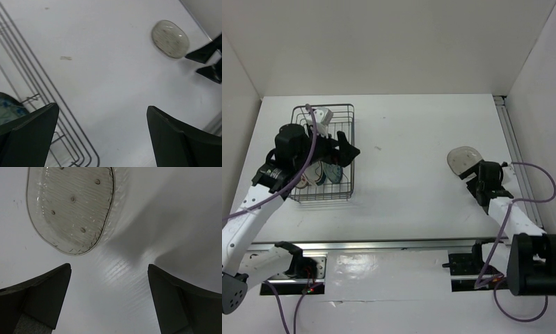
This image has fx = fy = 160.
estimated depth of the point at (71, 88)	16.5 inches
camera depth of the point at (134, 86)	19.0 inches
extra depth of the point at (144, 116) over the point at (56, 115)	12.3 inches
range offset the point at (204, 71) behind the point at (165, 161)	17.2 inches
the point at (61, 86) depth (from camera)	16.3 inches
measured distance the point at (144, 116) to the point at (56, 115)	13.7 inches
